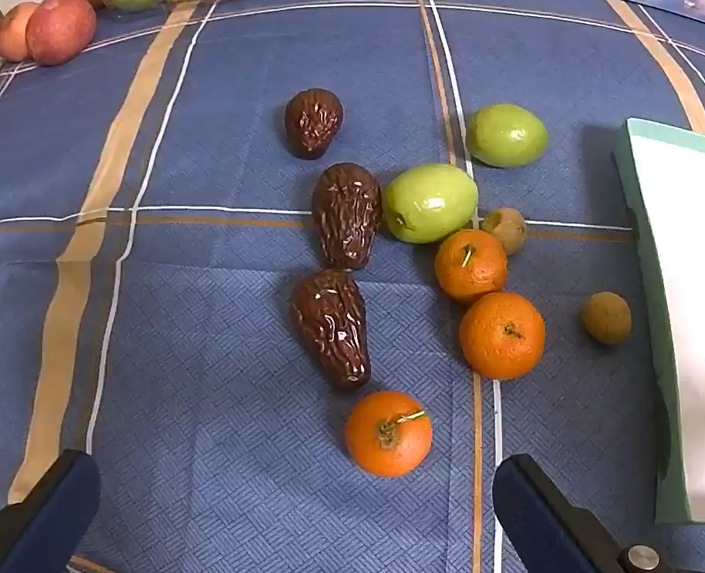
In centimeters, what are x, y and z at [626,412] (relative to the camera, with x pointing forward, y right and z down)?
(20.1, 13.8, 5.9)

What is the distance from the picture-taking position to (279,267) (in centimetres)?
24.6

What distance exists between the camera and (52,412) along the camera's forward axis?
8.37 inches

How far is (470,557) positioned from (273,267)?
17.1cm

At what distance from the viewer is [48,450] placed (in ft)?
0.665

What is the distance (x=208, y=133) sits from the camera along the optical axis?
0.968ft

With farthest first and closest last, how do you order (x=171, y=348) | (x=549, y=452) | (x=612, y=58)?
1. (x=612, y=58)
2. (x=171, y=348)
3. (x=549, y=452)

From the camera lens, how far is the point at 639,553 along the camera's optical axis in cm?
6.4

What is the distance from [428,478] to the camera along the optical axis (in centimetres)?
19.4

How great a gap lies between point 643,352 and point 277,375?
190mm

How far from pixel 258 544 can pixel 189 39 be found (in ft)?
1.262

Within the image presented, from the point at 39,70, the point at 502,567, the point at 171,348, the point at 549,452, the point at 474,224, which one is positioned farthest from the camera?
the point at 39,70

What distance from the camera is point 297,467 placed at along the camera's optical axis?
7.81 inches

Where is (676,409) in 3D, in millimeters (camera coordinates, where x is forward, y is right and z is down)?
(171, 147, 51)

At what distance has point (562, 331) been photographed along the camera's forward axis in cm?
22.2

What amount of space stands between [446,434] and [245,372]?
9.9 cm

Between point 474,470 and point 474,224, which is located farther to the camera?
point 474,224

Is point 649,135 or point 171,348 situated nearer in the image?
point 171,348

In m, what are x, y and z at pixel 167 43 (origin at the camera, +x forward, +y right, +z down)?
(0.356, -0.155, -0.218)

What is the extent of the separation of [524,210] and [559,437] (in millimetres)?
125

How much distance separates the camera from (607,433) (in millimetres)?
197

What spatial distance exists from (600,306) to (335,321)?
12.9 centimetres

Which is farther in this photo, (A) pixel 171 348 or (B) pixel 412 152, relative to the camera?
(B) pixel 412 152
